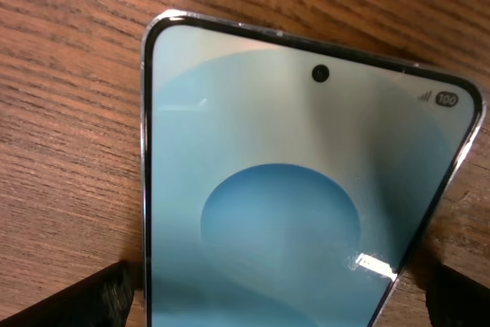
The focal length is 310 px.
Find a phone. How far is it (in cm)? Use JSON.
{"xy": [307, 134], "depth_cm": 7.2}
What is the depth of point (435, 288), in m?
0.091
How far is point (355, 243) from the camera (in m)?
0.087
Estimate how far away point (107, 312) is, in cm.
8.1
